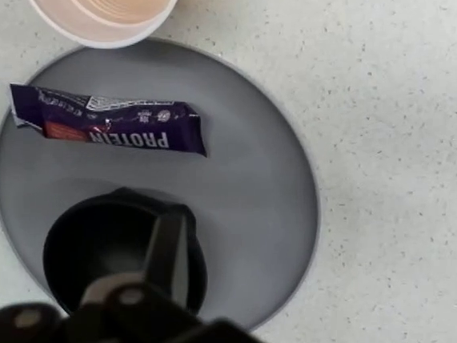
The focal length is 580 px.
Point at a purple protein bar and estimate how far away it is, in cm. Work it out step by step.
Pixel: (154, 125)
Endpoints: (11, 108), (200, 129)
Span in pixels = √((200 - 11)² + (129 - 108)²) = 190 px
True span ≈ 14.5 cm
Distance from the camera = focal length × true span / span in pixels = 580 × 14.5 / 190 = 44.3 cm
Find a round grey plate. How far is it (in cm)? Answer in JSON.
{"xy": [247, 189], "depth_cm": 45.2}
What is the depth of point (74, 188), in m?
0.480
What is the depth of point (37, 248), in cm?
50.0
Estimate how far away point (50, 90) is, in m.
0.434
